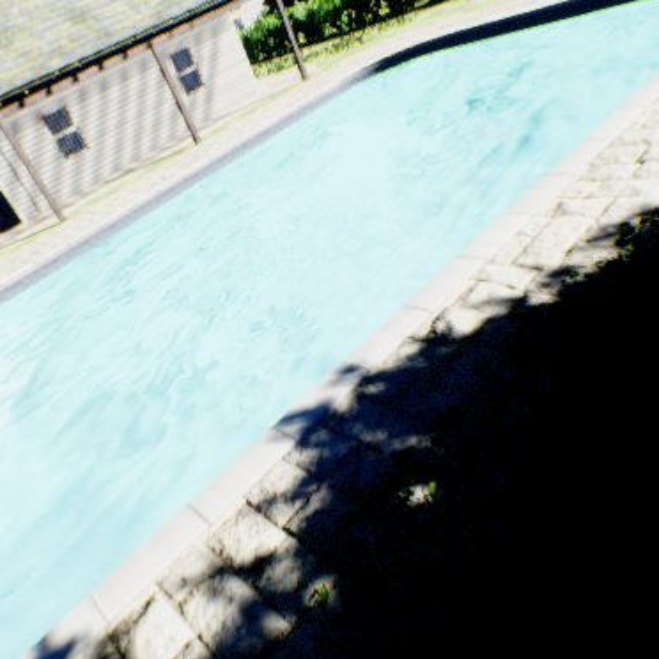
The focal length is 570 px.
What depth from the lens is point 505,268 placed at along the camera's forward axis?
203 inches

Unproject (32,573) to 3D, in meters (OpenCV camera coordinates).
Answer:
(-3.90, 3.20, 7.15)

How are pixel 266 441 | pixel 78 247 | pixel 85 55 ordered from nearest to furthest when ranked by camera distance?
1. pixel 266 441
2. pixel 78 247
3. pixel 85 55

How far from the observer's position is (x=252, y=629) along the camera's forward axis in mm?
3064

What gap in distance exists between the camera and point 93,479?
8528mm

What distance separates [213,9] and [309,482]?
1687cm

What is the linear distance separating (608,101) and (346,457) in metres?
14.1

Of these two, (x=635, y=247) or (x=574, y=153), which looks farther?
(x=574, y=153)

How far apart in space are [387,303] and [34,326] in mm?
7756

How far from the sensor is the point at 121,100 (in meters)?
18.1

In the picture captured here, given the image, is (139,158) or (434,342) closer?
(434,342)

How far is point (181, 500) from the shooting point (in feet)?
24.7

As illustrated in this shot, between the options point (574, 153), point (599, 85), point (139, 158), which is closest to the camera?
point (574, 153)

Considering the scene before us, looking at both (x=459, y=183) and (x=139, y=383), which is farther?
(x=459, y=183)

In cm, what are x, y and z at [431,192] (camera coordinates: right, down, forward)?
(255, -352, 1474)

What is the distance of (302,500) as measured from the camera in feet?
12.2

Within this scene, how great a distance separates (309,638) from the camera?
2.92 meters

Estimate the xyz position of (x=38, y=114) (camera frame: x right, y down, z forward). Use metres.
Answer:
(-8.96, -6.62, 16.53)

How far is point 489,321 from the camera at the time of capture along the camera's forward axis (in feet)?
15.1

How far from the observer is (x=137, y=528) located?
7.30 meters

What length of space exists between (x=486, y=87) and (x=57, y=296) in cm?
1281

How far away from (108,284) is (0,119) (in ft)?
16.5

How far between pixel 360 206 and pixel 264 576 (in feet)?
43.3
